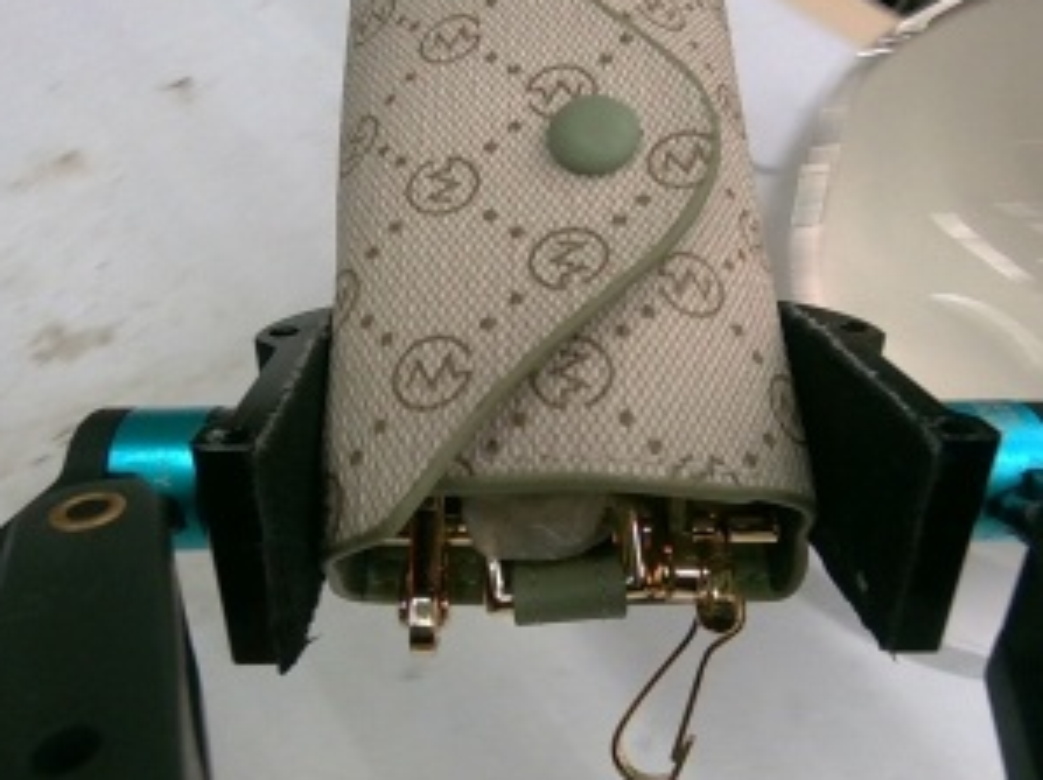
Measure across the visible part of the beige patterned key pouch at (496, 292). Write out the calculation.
Physical span ≈ 5.4 cm
Edge pixels: (337, 292), (771, 292)
Apparent span = 771 - 337 = 434 px
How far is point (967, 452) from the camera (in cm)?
7.2
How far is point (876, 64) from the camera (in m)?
0.169
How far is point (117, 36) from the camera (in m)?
0.288
